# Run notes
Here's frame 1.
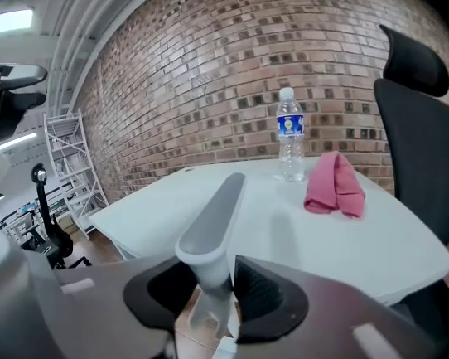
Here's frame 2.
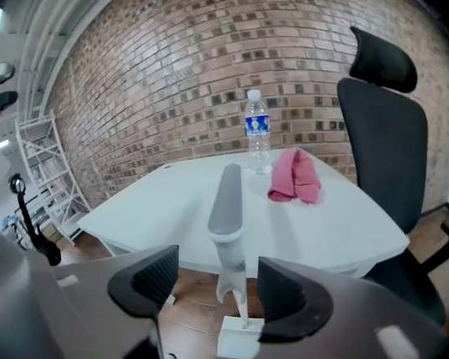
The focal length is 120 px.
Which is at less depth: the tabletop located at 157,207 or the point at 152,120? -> Closer: the tabletop located at 157,207
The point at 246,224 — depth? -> 19.3 cm.
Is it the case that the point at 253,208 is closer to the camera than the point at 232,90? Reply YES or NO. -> YES
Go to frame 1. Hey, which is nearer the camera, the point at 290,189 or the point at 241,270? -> The point at 241,270, by the look of it.
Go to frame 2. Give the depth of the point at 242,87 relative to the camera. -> About 52.0 cm.
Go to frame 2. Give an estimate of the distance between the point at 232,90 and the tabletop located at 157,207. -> Best guess: 58.9 cm.
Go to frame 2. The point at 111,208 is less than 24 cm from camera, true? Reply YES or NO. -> NO
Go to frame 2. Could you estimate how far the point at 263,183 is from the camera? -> It's roughly 31.4 cm from the lens.
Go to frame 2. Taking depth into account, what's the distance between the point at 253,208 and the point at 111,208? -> Roughly 42.8 cm in a straight line.
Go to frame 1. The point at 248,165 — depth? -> Depth: 54.6 cm.
